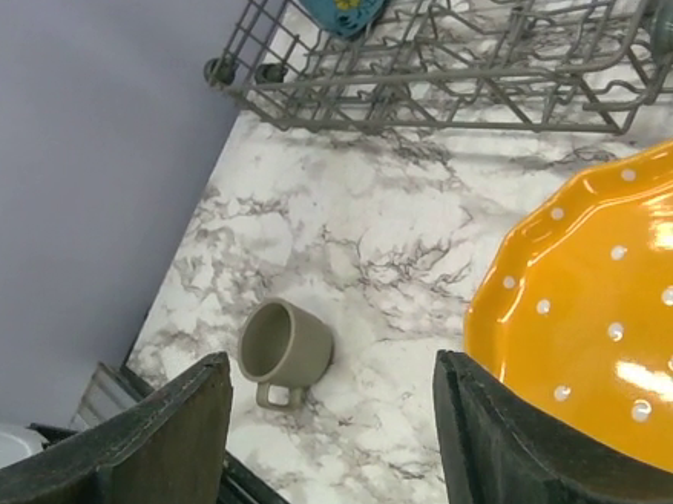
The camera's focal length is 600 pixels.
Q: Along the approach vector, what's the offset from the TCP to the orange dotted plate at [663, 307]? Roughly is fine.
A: Still 0.09 m.
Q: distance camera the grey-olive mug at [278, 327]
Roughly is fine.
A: The depth is 0.49 m.
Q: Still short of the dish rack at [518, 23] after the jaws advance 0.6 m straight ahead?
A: No.
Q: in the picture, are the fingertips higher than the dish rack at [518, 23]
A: No.
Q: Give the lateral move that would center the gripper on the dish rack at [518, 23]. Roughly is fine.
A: Looks like 0.13 m right.
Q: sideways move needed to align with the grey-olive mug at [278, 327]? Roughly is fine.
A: It's 0.06 m left.
